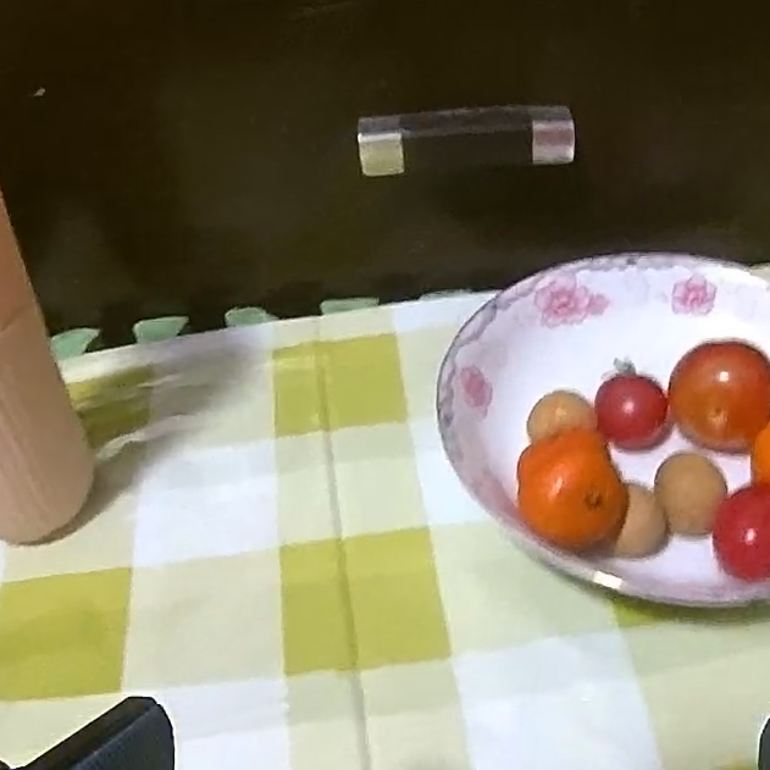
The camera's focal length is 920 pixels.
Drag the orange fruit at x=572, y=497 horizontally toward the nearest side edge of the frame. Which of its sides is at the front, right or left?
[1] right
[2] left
1
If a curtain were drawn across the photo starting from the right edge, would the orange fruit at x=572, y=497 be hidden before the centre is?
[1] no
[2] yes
2
